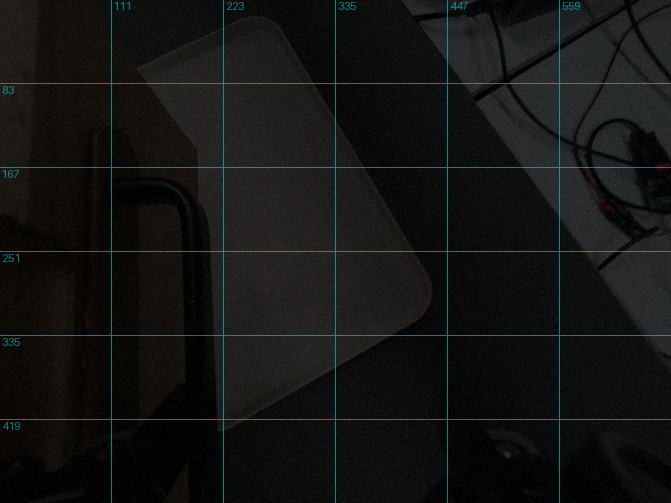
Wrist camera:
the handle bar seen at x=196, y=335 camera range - 5.3 inches
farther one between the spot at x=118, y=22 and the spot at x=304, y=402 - The spot at x=118, y=22
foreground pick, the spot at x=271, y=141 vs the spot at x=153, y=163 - The spot at x=153, y=163
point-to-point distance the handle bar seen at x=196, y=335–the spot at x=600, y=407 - 16.4 inches
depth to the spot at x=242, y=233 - 16.2 inches
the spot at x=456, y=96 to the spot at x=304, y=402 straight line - 14.2 inches
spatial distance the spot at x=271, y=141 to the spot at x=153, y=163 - 9.8 inches
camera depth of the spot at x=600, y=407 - 15.5 inches
